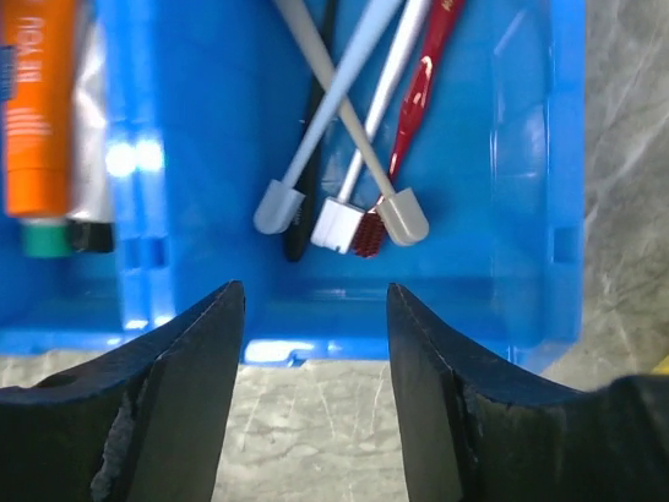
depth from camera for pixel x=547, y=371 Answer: roughly 10.6 inches
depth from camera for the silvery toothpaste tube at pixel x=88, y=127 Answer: roughly 10.4 inches
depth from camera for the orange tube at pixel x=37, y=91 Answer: roughly 9.9 inches
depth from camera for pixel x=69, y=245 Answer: roughly 11.3 inches
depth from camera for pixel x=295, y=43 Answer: roughly 10.2 inches
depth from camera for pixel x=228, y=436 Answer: roughly 12.4 inches
